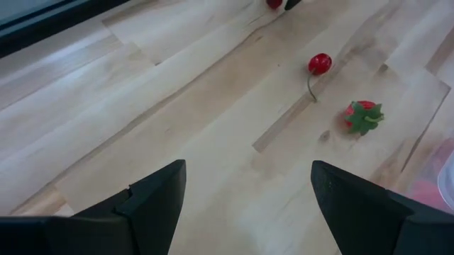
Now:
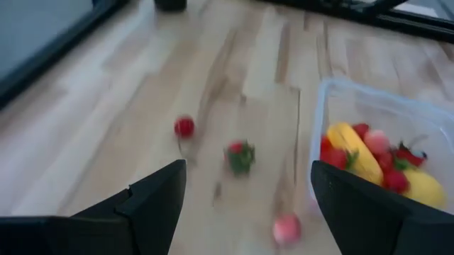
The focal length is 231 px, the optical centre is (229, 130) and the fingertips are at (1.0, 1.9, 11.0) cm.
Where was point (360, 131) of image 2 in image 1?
out of view
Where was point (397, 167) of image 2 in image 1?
out of view
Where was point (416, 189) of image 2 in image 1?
out of view
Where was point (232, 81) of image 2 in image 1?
[379, 47]
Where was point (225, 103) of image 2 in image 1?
[363, 63]
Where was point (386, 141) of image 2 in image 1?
out of view
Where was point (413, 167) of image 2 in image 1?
out of view
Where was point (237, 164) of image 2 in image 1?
[357, 122]
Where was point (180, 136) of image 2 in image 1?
[312, 71]
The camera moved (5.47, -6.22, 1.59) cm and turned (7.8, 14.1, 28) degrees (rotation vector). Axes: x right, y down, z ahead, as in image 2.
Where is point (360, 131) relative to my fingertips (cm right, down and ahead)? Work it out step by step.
Match in image 1: out of view, so can't triangulate
Estimated depth ≈ 27.6 cm
Right of the camera ≈ 15.9 cm
Down from the camera ≈ 0.2 cm
From the fingertips = (right, down, depth) − fingertips = (15.9, 0.2, 27.6) − (1.0, 1.9, 11.0) = (14.9, -1.7, 16.6) cm
Would the fingertips close on that exact spot? no
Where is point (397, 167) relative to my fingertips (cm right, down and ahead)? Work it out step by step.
Match in image 1: out of view, so can't triangulate
Estimated depth ≈ 25.7 cm
Right of the camera ≈ 19.0 cm
Down from the camera ≈ 4.2 cm
From the fingertips = (right, down, depth) − fingertips = (19.0, 4.2, 25.7) − (1.0, 1.9, 11.0) = (18.0, 2.3, 14.7) cm
Would the fingertips close on that exact spot? no
